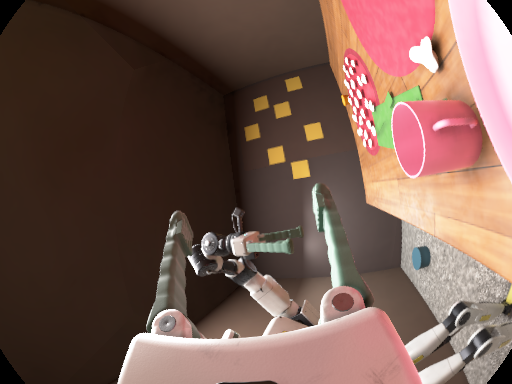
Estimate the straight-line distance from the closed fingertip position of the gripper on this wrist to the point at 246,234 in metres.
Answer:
0.35

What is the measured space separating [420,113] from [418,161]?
14.9 cm

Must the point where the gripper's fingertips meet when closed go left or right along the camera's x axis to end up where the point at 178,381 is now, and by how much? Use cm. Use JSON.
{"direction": "left", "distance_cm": 1.7}

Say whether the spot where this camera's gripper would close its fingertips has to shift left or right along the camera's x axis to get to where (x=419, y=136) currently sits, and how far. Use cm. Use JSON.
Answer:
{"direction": "right", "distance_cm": 39.2}

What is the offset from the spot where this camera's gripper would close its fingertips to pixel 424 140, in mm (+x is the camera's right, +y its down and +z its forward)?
(272, -101, 13)

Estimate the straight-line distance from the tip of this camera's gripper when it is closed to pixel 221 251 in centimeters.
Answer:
38.8

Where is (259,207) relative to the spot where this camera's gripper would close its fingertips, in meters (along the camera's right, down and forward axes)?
(0.065, 0.239, 2.834)

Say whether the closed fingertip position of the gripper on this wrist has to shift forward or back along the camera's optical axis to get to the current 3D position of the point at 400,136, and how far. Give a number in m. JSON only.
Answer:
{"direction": "forward", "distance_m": 0.134}

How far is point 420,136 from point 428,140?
16.1cm

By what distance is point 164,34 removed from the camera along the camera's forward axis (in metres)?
1.42

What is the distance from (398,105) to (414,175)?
0.465 ft

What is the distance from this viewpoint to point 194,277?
1.95m

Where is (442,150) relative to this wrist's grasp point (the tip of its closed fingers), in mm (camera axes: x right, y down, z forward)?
(315, -88, 3)

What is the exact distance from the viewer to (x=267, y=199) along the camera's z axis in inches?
116.12

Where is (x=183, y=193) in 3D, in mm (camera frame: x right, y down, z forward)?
(-872, 18, 2055)

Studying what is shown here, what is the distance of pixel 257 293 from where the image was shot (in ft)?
2.36

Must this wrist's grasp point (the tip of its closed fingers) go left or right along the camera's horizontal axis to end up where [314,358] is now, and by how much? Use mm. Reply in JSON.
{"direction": "right", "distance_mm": 23}

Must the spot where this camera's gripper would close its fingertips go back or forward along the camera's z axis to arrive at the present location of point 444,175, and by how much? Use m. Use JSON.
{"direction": "forward", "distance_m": 0.118}

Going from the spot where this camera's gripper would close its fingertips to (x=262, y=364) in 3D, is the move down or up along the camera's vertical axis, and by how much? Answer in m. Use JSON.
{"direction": "down", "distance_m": 0.030}

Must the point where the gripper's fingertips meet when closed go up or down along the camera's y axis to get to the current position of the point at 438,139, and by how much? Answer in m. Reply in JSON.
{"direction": "up", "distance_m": 0.104}
